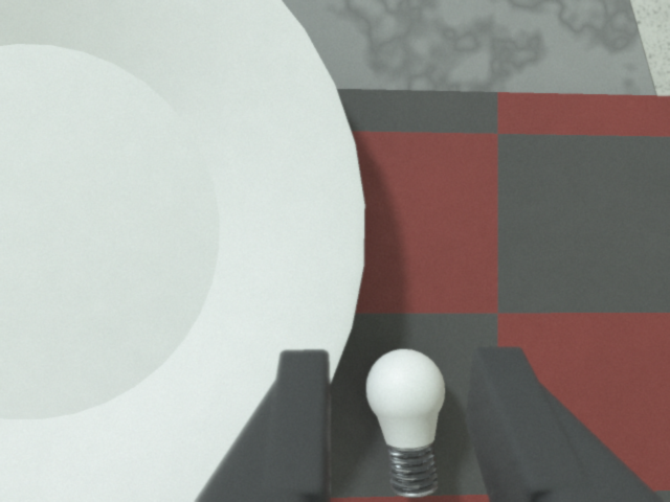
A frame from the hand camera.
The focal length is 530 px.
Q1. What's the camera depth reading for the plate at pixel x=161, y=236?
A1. 15.8cm

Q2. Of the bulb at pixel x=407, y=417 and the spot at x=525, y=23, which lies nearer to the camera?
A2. the bulb at pixel x=407, y=417

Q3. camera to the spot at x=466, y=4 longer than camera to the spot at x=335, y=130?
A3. yes

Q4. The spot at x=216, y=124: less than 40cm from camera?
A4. yes

